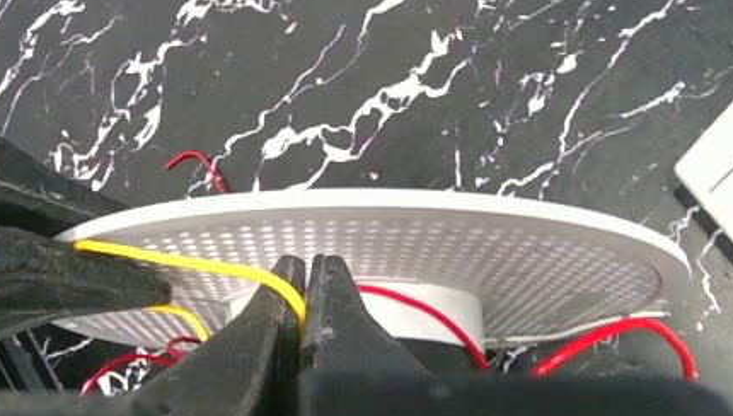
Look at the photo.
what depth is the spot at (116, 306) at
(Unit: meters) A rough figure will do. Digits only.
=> 0.18
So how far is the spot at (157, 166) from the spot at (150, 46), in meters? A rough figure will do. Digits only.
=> 0.07
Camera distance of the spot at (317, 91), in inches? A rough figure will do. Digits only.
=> 15
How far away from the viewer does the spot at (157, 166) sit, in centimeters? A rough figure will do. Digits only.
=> 41
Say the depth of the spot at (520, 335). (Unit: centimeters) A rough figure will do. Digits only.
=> 25
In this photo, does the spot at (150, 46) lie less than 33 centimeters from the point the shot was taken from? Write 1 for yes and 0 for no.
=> 0
